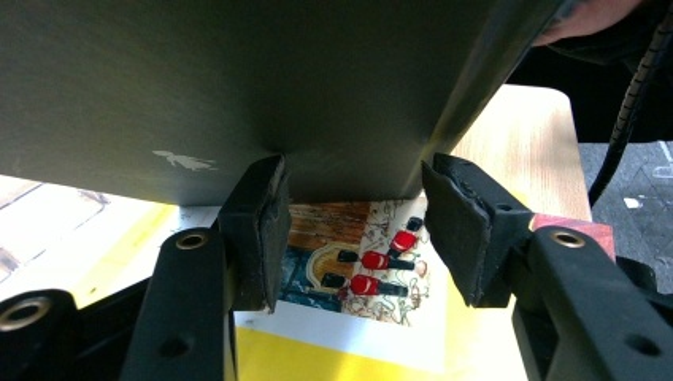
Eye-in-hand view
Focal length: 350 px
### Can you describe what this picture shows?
Two black gripper fingers are spread apart beneath a large dark panel, above a table with printed pages on it.

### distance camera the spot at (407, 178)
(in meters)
0.168 m

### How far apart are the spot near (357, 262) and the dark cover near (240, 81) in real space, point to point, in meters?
0.123 m

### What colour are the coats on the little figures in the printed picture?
The figures' coats are red.

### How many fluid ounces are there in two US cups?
Two US cups hold 16 US fluid ounces.

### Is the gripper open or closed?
It is open.

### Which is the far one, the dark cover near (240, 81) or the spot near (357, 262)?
the spot near (357, 262)

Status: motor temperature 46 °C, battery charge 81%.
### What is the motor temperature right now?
The motor temperature is 46 °C.

